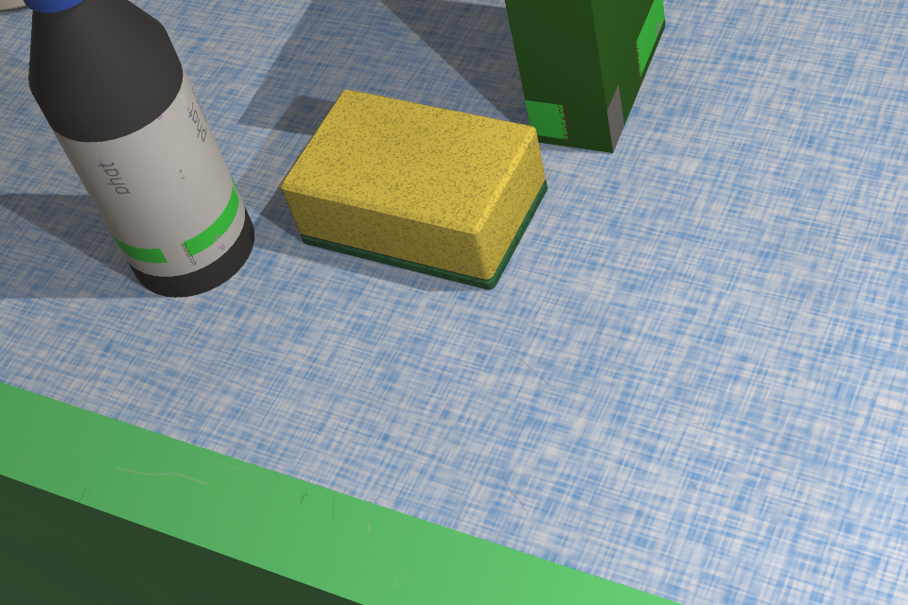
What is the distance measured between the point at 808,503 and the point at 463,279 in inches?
6.86

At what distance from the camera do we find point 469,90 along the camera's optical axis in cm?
69.5

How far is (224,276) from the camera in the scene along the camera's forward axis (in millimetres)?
646

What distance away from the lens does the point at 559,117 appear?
25.41 inches

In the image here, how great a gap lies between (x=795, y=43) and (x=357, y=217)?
8.80 inches

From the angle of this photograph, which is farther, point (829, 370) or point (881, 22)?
point (881, 22)

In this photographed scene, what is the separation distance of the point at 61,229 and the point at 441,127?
0.20 metres

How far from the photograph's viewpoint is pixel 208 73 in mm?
739

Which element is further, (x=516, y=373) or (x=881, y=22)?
(x=881, y=22)

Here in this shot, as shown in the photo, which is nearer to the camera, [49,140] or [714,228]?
[714,228]

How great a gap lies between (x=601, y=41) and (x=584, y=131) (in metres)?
0.05

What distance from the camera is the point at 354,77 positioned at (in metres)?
0.72

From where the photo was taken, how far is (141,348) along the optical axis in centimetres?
63.3

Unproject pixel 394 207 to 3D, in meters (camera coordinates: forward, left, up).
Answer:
(0.602, 0.024, 0.039)

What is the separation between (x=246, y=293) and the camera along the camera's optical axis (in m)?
0.64

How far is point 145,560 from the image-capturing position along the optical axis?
30.9cm

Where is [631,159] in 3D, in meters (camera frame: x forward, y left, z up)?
(0.648, -0.079, 0.064)
